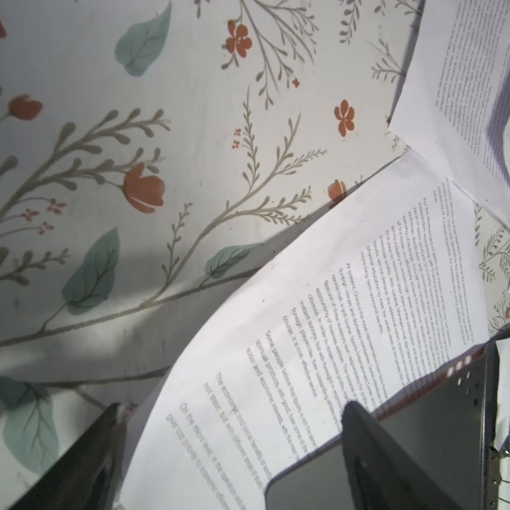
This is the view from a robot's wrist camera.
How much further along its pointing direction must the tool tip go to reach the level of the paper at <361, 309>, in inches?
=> That'd be 3.3 inches.
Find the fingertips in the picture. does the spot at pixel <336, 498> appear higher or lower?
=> The spot at pixel <336, 498> is lower in the picture.
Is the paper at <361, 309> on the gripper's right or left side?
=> Right.
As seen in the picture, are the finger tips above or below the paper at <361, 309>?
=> The finger tips appear below the paper at <361, 309> in the picture.
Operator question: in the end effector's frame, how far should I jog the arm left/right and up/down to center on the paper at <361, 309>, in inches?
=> The gripper should go 3.2 inches right and 0.8 inches down.
